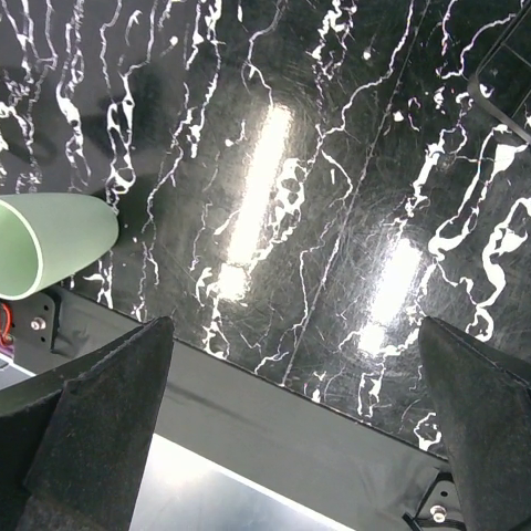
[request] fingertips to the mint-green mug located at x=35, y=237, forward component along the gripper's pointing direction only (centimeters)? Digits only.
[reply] 13.4
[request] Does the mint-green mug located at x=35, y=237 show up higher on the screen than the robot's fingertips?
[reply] yes
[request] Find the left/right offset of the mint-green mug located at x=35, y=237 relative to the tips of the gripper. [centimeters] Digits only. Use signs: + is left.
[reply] +18.5
